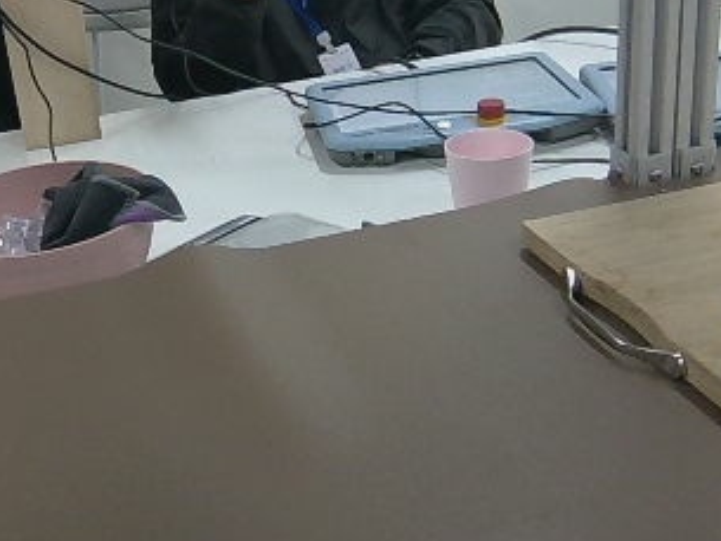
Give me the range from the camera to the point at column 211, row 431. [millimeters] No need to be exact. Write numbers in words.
five hundred seventy-nine millimetres
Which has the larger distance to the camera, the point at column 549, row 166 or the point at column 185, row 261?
the point at column 549, row 166
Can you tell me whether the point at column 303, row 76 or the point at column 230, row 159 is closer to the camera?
the point at column 230, row 159
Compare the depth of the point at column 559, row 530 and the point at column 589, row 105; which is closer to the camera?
the point at column 559, row 530
